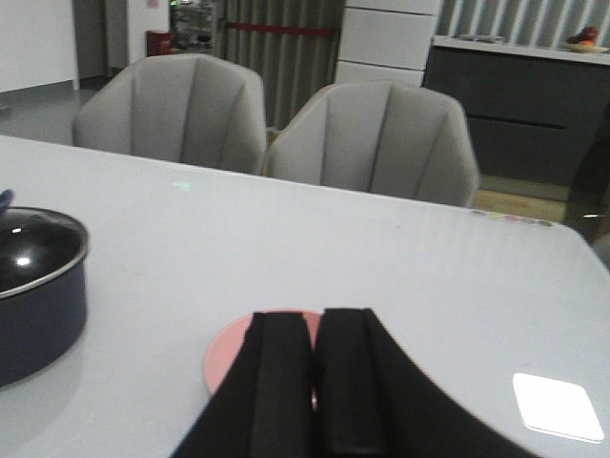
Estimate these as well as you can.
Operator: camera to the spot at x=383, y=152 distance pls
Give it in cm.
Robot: 113.5cm
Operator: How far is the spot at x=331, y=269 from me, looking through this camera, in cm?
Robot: 62.2cm
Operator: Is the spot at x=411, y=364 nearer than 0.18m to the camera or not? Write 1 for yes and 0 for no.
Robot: 1
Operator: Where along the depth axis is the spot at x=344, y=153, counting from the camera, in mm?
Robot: 1140mm
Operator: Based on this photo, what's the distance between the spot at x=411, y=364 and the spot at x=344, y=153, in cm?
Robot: 106.7cm
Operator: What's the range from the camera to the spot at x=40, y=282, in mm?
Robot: 373mm
